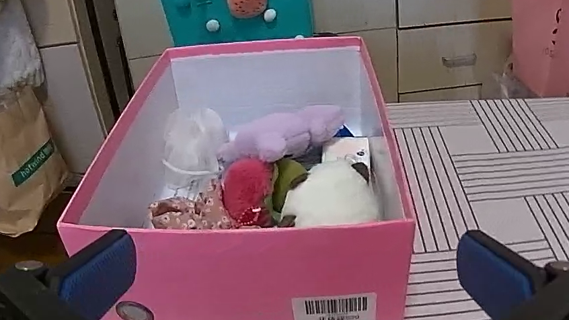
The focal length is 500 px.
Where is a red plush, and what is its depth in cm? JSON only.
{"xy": [249, 179], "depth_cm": 38.8}
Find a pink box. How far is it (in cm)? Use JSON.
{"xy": [215, 289], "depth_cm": 27.4}
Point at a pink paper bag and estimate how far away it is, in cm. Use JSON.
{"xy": [559, 4], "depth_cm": 89.5}
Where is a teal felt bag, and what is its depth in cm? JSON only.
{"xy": [200, 16], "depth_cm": 100.7}
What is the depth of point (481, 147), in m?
0.499
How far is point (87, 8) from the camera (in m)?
1.322
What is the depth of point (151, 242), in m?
0.258
